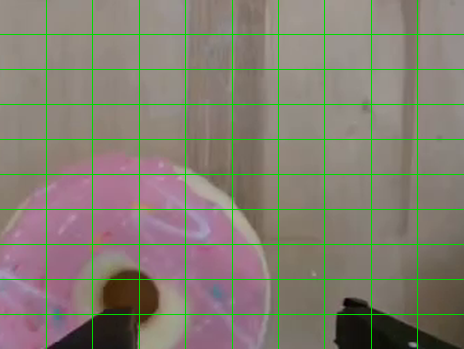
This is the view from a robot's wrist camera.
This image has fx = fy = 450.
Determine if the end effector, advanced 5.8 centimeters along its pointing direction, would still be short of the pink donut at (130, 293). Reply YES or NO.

NO

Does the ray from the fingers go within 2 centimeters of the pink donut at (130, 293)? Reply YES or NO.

NO

